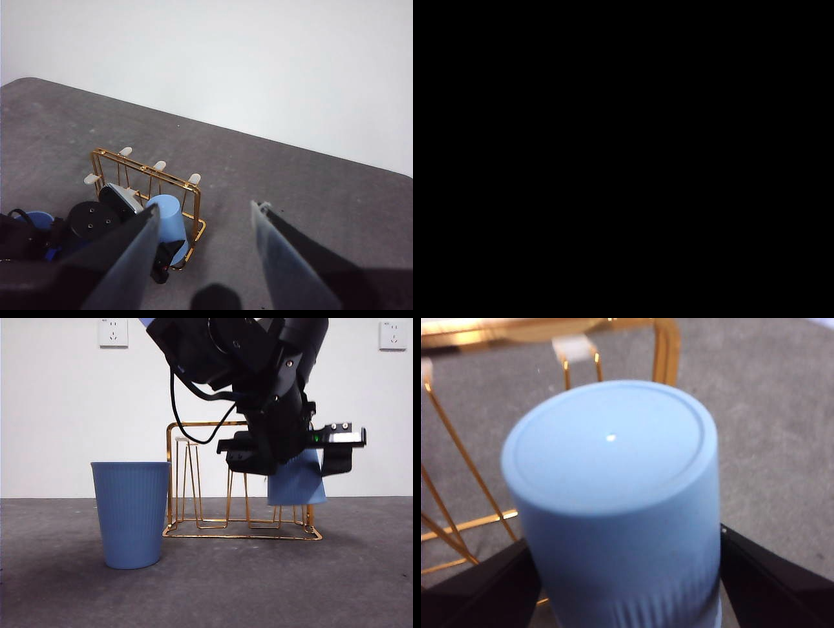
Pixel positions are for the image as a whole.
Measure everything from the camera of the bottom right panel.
The camera depth at the inverted pale blue plastic cup at (615, 505) is 2.7 inches.
The direct distance between point (563, 491) and the inverted pale blue plastic cup at (615, 505) works out to 0.5 inches.
Checking point (737, 355) against point (576, 545), the farther from the camera turns out to be point (737, 355).
